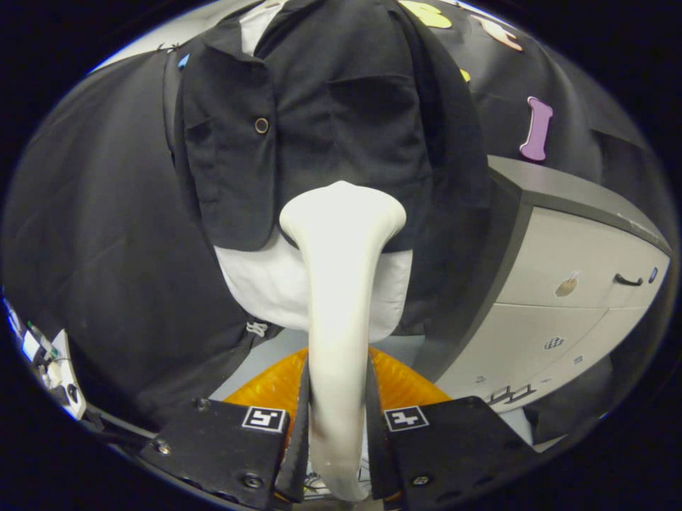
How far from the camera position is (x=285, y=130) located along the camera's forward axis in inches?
9.29

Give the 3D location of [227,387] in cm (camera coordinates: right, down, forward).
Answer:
(-71.1, 94.8, 106.1)

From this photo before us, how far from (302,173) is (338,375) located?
24.7 cm

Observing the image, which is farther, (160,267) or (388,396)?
(160,267)

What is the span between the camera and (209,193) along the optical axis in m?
0.32

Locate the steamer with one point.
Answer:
[340, 284]

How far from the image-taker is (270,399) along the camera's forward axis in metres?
0.08

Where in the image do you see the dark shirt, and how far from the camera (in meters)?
(321, 121), 0.219 meters

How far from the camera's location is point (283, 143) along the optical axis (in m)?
0.25

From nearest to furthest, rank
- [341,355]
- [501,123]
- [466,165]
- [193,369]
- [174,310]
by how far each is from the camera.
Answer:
[341,355]
[466,165]
[501,123]
[174,310]
[193,369]

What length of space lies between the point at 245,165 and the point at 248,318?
143.3cm

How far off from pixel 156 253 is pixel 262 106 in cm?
89.9

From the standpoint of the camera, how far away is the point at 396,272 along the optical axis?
280mm

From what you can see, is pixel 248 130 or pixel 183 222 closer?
pixel 248 130

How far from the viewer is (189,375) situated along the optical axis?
1.02m

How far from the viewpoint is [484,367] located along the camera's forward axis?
354 millimetres

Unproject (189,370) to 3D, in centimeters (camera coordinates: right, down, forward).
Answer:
(-96.2, 83.4, 101.8)

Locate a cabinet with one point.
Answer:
(563, 284)

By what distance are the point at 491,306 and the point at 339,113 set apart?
1.146 ft

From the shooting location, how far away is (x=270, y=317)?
425mm
